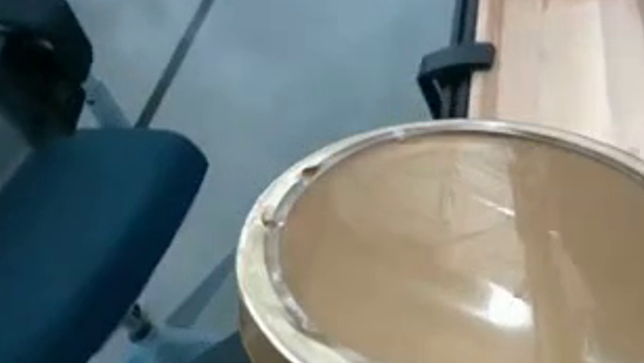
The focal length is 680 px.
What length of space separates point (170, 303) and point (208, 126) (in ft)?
2.373

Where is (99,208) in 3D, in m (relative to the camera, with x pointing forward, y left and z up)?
(1.193, 0.367, -0.049)

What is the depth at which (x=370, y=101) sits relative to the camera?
2.039 metres

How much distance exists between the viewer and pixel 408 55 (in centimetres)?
212.3

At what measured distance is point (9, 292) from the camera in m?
1.144

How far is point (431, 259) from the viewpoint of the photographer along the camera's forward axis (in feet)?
0.271

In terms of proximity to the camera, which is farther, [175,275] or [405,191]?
[175,275]

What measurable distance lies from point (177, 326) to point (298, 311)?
5.041ft

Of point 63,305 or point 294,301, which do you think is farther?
point 63,305

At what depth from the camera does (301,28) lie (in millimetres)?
2525

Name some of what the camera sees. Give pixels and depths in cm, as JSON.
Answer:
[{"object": "can", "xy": [483, 355], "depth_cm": 6.9}]

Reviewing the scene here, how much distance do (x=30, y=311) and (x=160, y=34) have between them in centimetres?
208.9

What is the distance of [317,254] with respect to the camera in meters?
0.084

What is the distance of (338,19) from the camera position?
2456mm

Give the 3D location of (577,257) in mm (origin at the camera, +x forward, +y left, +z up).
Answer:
(80, -31, -9)

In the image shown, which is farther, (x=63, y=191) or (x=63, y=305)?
(x=63, y=191)

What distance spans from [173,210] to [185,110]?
134.0cm

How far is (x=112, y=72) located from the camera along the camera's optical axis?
2.931 m
